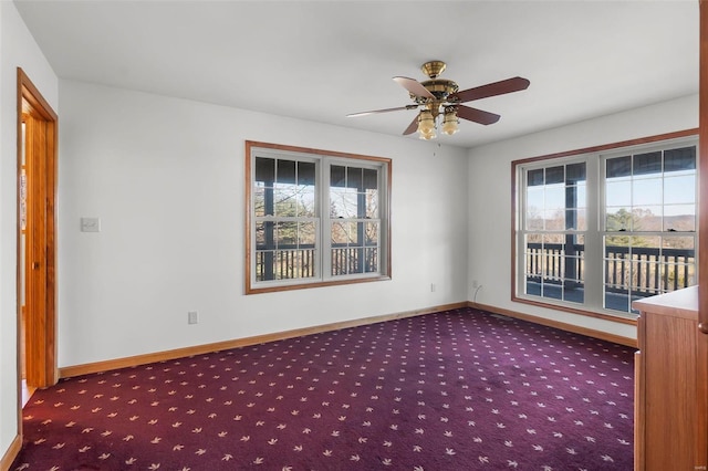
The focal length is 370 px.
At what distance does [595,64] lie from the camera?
2.97 meters

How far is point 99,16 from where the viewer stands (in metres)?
2.31

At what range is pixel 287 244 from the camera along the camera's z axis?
457cm

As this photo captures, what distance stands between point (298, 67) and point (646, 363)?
9.66 ft

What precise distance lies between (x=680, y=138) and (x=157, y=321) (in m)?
5.63

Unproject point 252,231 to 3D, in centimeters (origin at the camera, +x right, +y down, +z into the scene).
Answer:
(-118, -4, 428)

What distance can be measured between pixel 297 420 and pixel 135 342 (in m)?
2.00

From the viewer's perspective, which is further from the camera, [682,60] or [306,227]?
[306,227]

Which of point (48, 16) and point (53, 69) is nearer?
point (48, 16)

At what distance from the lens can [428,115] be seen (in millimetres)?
2803

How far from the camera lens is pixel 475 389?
9.77ft

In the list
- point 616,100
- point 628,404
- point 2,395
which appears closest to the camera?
point 2,395

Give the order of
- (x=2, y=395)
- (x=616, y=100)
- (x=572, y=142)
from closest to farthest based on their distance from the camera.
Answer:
1. (x=2, y=395)
2. (x=616, y=100)
3. (x=572, y=142)

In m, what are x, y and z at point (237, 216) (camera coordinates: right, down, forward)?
(-1.29, -0.21, 4.08)

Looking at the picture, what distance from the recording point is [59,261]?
3207mm

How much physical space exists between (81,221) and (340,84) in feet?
8.67

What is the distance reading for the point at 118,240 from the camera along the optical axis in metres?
3.46

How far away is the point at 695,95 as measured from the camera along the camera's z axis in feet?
12.0

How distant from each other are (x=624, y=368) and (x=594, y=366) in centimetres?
24

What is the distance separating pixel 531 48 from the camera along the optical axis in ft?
8.88

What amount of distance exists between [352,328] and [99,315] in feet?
9.04

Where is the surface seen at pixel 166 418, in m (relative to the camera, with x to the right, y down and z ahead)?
(-1.29, 1.26, 2.53)

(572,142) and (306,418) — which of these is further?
(572,142)
